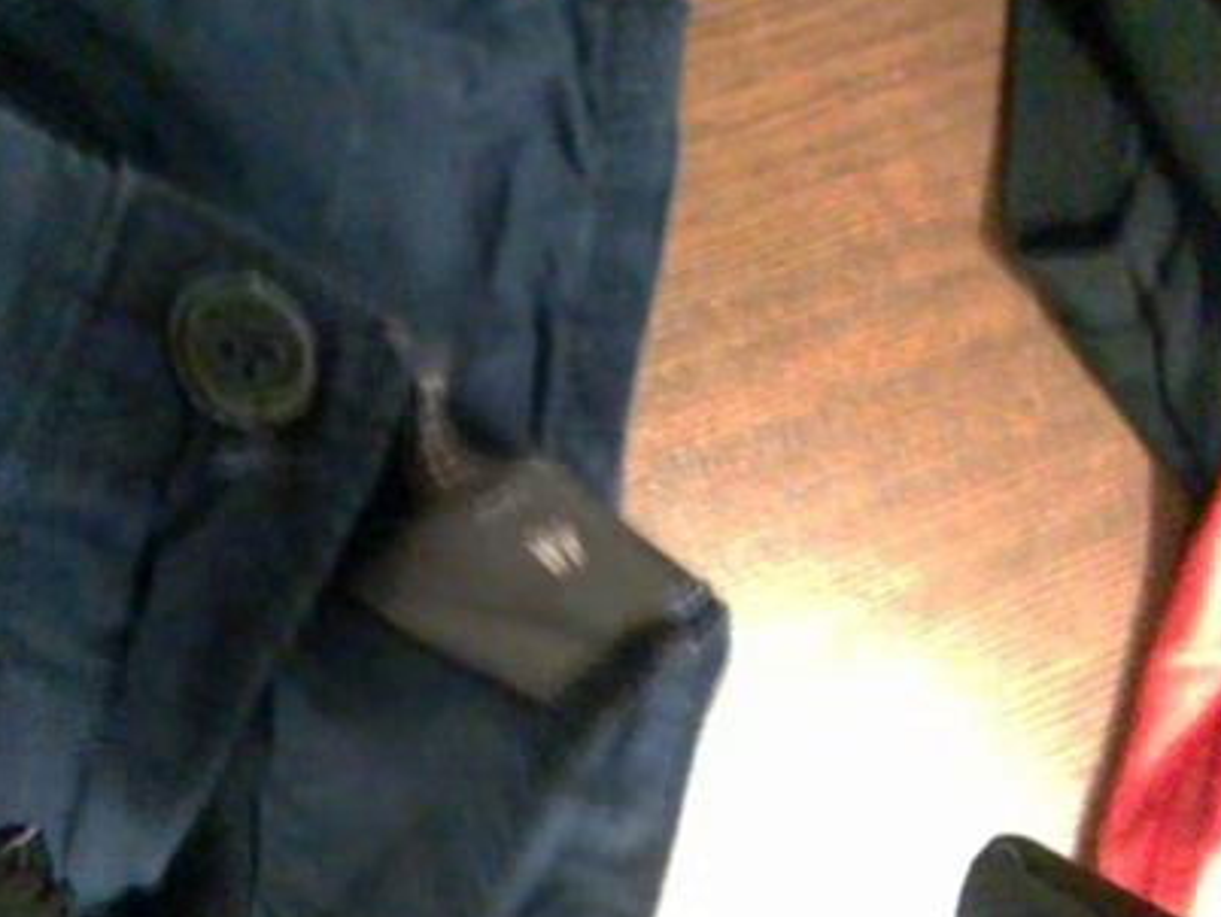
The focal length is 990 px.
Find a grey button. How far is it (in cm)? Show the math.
Position in the image: (244, 332)
Edge pixels: (242, 274), (242, 426)
Apparent size = 426 - 274 = 152 px
True size: about 2.5 cm
Depth = focal length * true size / apparent size = 990 * 2.5 / 152 = 16.3 cm
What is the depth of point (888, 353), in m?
0.191
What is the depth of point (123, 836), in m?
0.161
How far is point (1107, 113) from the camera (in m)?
0.193
